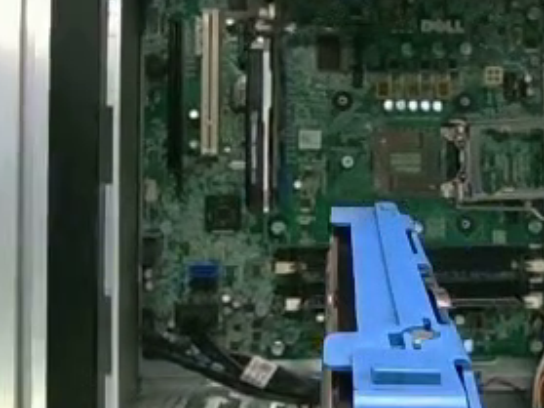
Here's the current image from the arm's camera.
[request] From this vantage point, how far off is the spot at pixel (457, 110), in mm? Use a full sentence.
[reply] The spot at pixel (457, 110) lies at roughly 464 millimetres from the camera.
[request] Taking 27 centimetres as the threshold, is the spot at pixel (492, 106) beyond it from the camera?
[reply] Yep
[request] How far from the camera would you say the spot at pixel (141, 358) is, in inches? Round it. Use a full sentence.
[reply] Relative to the camera, the spot at pixel (141, 358) sits at a depth of 18 inches.
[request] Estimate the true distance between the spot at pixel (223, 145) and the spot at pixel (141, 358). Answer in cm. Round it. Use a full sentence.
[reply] The spot at pixel (141, 358) lies at a distance from the spot at pixel (223, 145) of about 13 centimetres.
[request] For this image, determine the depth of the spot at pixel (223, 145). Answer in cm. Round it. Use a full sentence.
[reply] The spot at pixel (223, 145) appears at a camera distance of 47 centimetres.
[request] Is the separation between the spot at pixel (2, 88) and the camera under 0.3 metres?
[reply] Nope
